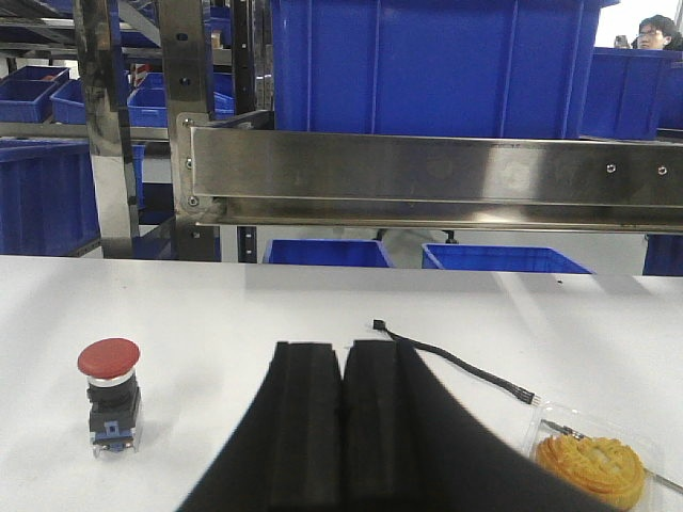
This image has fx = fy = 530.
Camera distance of point (233, 155)? Write numbers in words.
fifty-three centimetres

what depth is point (425, 371) at
Write numbers in words.
ten centimetres

How far does the camera sit from point (216, 145)? Write numbers in words.
fifty-three centimetres

Is point (255, 156) more than 83 centimetres from where the picture was taken? (Y/N)
N

how far is point (534, 174) from point (255, 156) in real life
Write numbers in words.
twenty-nine centimetres

